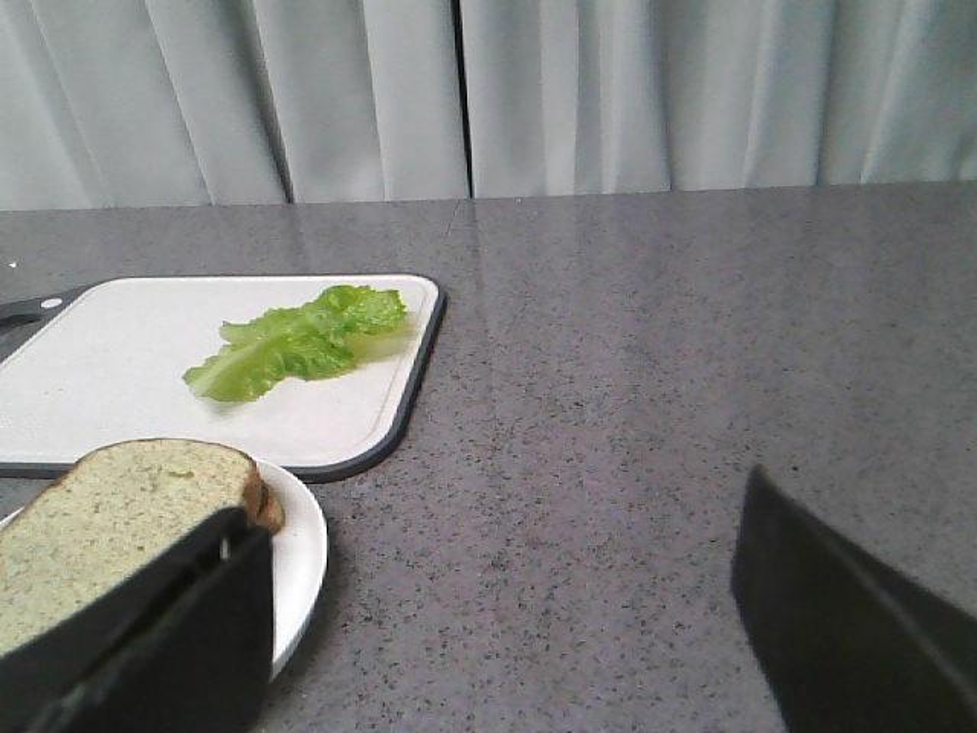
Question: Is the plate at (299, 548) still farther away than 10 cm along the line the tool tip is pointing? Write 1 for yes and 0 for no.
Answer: 1

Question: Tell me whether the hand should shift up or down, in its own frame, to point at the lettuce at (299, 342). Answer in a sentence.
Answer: It's down in the gripper's frame.

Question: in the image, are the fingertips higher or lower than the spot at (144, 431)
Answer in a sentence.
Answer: In the image, the fingertips appear lower than the spot at (144, 431).

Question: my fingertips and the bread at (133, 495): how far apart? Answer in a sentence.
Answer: It's 29.9 cm.

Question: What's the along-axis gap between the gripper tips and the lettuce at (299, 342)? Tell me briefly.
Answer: 38.0 cm in the pointing direction.

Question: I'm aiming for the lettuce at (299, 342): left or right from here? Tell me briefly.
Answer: From what I can see, left.

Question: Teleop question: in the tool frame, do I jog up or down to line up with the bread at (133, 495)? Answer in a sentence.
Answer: It's down in the gripper's frame.

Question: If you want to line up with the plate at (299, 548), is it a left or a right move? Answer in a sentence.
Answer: I'm going with left.

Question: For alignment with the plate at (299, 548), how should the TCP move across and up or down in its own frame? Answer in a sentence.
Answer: Go 9.3 cm left and 14.7 cm down.

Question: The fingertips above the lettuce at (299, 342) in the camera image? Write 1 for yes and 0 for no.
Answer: 0.

